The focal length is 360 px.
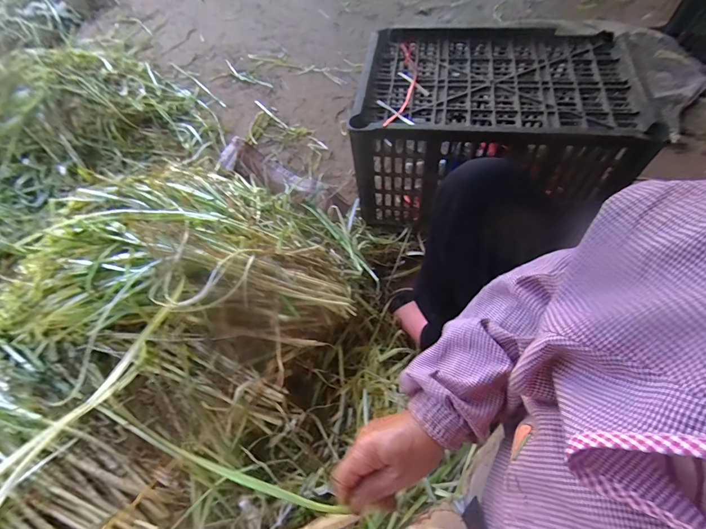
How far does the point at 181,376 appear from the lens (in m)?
0.563

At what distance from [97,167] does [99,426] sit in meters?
0.773

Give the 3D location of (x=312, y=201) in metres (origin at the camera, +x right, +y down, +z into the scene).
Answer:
(-0.096, -0.147, 0.853)

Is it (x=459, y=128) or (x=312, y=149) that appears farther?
(x=312, y=149)

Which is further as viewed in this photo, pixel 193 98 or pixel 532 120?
pixel 193 98

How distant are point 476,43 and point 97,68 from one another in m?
1.104

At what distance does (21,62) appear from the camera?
1062 millimetres

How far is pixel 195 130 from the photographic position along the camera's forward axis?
3.587 feet

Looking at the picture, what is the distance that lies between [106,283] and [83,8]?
1.662 meters

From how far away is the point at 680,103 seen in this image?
1006 mm

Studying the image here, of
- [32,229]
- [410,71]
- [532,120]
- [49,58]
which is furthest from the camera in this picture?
[49,58]

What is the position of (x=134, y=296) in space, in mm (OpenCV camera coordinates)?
(-329, 48, 547)

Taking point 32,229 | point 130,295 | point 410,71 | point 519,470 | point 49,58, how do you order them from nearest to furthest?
point 519,470, point 130,295, point 410,71, point 32,229, point 49,58

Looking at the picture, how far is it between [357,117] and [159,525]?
695mm

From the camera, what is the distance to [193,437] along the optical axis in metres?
0.555

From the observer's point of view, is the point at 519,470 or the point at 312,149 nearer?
the point at 519,470

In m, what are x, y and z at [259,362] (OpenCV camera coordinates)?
(-0.144, 0.151, 0.563)

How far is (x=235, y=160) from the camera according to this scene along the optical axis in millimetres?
915

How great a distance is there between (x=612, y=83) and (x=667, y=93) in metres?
0.546

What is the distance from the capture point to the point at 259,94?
116.8 centimetres

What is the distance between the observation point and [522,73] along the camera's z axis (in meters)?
0.681

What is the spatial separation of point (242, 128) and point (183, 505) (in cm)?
94.2

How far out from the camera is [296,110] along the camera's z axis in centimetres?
110.7
